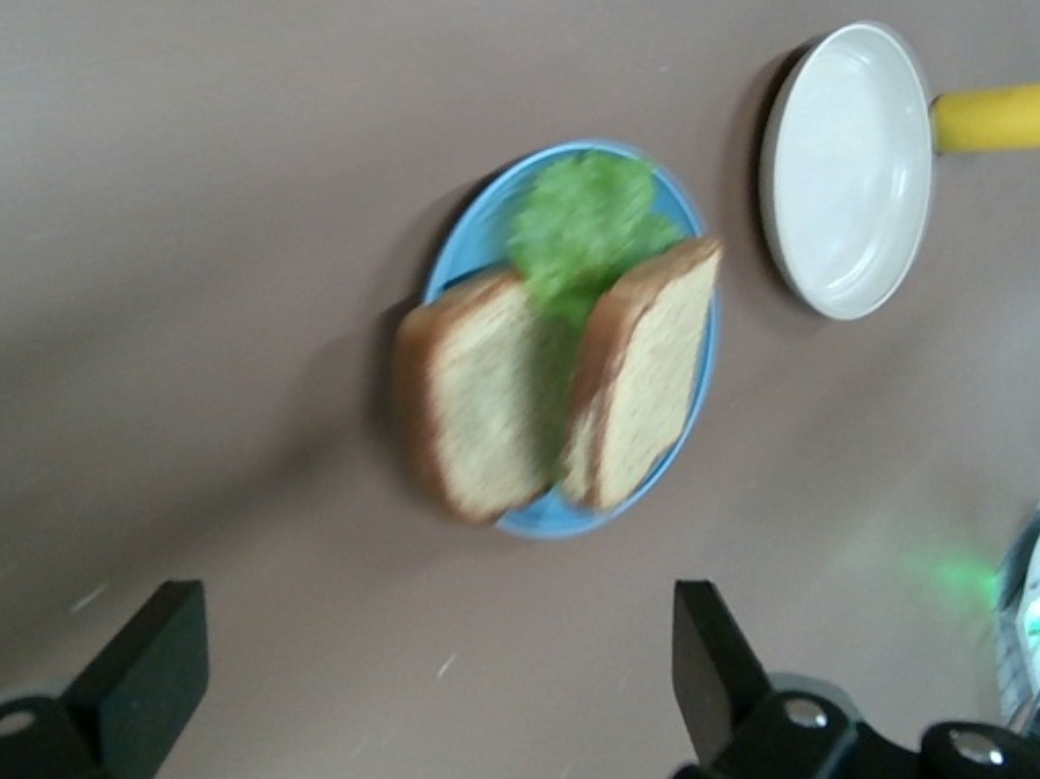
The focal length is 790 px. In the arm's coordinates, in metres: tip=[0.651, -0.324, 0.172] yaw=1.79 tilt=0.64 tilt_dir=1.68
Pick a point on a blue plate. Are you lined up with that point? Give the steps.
Blue plate: at (475, 246)
Going straight down, the gripper lands at: (196, 409)
Gap right in the picture ≈ 0.124 m
Gap up in the picture ≈ 0.054 m
Picture right, in the arm's axes = (cos(yaw), sin(yaw)) = (cos(1.79), sin(1.79)) = (-0.217, 0.976)
Picture up, in the arm's axes = (-sin(yaw), cos(yaw)) = (-0.976, -0.217)
Move = gap right × picture right + gap up × picture up = 0.124 × (-0.217, 0.976) + 0.054 × (-0.976, -0.217) = (-0.080, 0.109) m
New position = tip + move = (0.651, -0.324) + (-0.080, 0.109) = (0.571, -0.215) m
Distance to move = √((-0.080)² + 0.109²) = 0.135 m
Lined up (within 0.02 m)? 0.135 ≥ 0.02, so no
